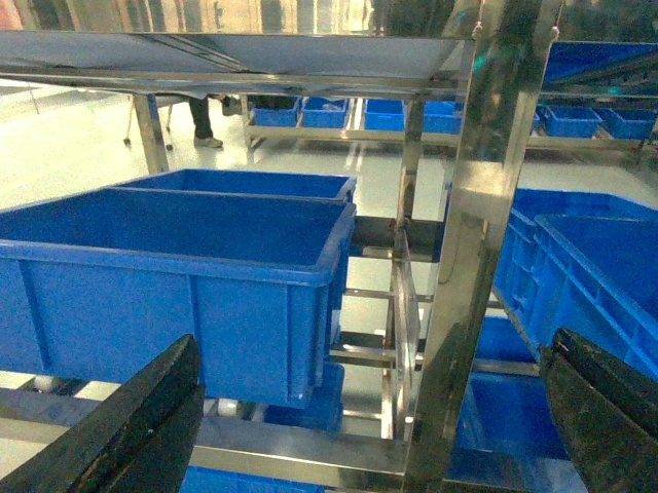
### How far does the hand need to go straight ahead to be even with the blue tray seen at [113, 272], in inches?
11.1

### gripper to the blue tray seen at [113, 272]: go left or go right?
left

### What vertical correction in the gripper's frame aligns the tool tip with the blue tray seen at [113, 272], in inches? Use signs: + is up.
-6.2

